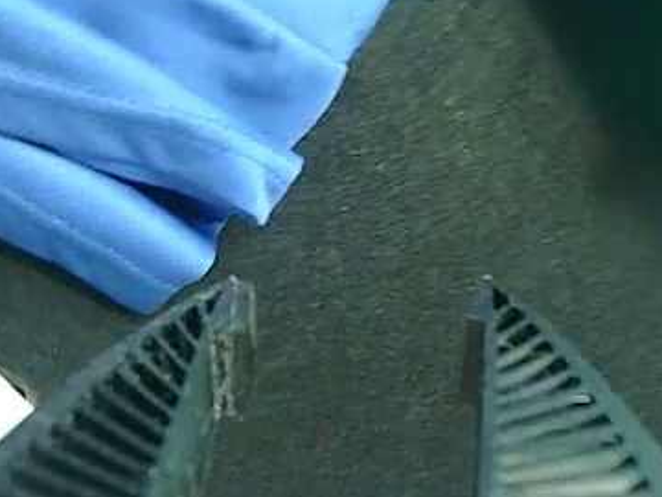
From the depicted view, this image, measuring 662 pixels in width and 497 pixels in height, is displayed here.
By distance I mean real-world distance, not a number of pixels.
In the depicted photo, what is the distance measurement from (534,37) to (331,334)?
10.7 centimetres

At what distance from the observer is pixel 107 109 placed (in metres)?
0.20

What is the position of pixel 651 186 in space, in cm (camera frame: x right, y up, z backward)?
(10.7, 2.1, -27.9)

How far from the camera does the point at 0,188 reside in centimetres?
19.7

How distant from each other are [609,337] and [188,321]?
204 millimetres

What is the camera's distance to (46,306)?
215 millimetres

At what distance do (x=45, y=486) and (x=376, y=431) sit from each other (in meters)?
0.18

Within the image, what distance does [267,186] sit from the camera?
0.21m

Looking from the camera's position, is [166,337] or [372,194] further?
[372,194]

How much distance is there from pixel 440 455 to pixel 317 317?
0.223ft

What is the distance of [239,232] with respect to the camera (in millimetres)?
230

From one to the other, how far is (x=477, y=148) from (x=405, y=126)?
0.03m

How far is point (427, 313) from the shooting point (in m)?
0.26

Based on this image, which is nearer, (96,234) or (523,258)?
(96,234)

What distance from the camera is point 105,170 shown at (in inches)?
8.03

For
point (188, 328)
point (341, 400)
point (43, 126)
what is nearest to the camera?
point (188, 328)

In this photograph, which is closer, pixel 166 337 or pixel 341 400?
pixel 166 337

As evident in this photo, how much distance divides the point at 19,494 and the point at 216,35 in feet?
0.48

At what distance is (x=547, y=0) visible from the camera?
0.800 ft

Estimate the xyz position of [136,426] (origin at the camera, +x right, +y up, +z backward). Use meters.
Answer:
(-0.023, -0.021, -0.100)

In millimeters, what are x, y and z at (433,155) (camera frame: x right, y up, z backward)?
(30, 28, -245)

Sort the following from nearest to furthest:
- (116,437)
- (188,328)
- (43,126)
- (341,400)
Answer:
(116,437)
(188,328)
(43,126)
(341,400)

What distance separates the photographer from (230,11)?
0.21 meters
